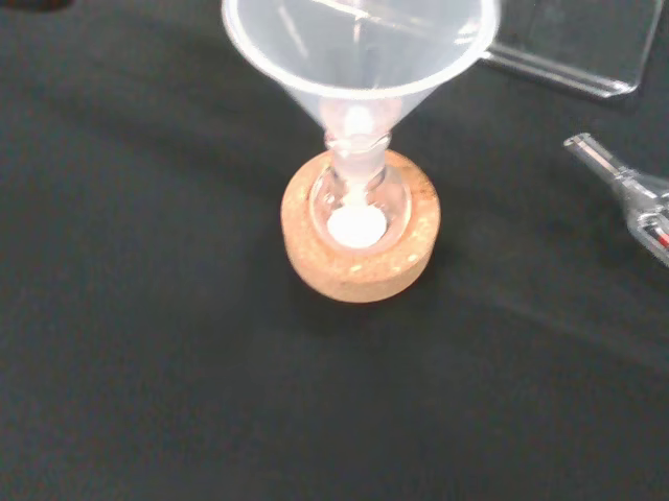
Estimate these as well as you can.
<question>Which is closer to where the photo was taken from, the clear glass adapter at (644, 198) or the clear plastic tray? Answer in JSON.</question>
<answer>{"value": "clear glass adapter"}</answer>
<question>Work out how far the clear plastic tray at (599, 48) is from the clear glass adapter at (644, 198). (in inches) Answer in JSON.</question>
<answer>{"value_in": 4.8}</answer>
